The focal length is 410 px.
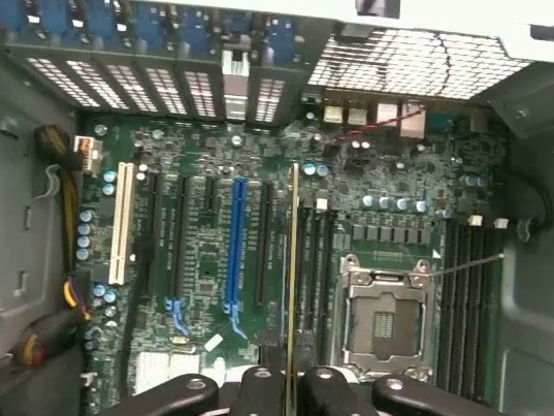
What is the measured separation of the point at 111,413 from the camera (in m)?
0.085

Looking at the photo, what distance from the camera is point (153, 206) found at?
29.5 centimetres

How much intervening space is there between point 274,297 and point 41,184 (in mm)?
176

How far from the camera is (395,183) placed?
1.039 ft

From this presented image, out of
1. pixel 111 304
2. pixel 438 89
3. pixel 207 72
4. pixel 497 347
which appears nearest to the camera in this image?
pixel 207 72

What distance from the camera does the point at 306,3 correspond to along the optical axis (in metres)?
0.160

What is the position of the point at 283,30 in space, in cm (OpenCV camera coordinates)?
(0.3, -8.0, 18.4)

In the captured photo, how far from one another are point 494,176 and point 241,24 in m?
0.242

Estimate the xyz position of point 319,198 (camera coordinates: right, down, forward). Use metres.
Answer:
(0.030, -0.006, 0.292)

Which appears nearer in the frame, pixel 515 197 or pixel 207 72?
pixel 207 72

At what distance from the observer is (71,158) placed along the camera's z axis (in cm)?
24.0

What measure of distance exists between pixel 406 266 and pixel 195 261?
0.161 metres

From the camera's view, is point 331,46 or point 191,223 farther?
point 191,223

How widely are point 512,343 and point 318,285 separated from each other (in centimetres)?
15.1

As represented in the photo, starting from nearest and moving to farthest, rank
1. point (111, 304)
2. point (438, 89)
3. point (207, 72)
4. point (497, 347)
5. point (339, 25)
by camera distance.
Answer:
1. point (339, 25)
2. point (207, 72)
3. point (438, 89)
4. point (111, 304)
5. point (497, 347)

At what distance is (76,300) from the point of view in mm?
249

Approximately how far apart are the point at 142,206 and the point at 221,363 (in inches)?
5.11

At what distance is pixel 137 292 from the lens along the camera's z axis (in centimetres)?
28.3

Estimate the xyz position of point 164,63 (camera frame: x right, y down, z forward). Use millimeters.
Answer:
(-56, -72, 202)

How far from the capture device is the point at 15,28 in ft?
0.605

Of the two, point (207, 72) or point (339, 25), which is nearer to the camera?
point (339, 25)

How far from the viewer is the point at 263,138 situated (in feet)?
1.015

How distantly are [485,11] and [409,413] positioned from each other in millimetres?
155
